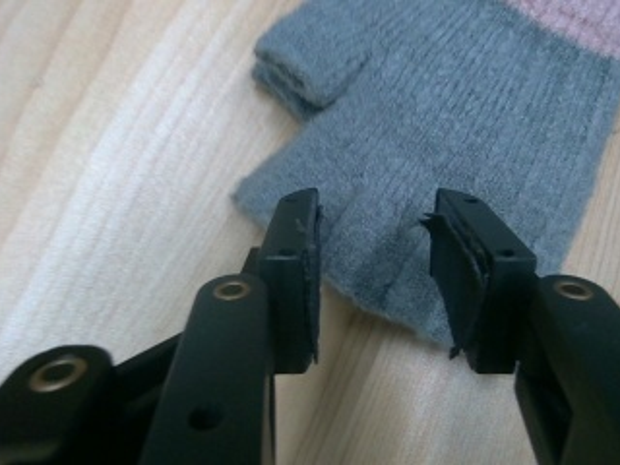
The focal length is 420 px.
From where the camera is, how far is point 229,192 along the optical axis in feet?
0.429

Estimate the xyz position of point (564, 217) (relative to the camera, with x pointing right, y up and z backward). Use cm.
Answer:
(8.2, 0.5, -12.7)

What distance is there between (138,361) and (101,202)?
0.240 ft

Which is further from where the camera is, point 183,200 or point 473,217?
point 183,200

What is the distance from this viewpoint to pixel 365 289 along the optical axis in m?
0.106

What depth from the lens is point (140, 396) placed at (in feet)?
0.222

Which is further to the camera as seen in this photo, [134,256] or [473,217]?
[134,256]

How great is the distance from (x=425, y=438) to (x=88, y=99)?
143mm

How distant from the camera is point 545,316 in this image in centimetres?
6.5

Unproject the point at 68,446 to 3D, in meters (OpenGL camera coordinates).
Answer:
(-0.027, -0.025, -0.051)

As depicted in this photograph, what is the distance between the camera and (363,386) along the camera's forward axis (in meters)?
0.117

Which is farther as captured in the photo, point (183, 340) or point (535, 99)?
point (535, 99)

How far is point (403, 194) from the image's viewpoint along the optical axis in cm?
11.2

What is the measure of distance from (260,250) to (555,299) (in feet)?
0.171

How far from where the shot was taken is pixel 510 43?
14.3 centimetres

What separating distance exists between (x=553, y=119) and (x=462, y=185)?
4.9 centimetres

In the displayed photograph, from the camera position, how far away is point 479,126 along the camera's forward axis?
132mm

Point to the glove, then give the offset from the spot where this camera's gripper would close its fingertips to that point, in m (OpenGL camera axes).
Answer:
(462, 117), offset (0.035, 0.033, -0.026)
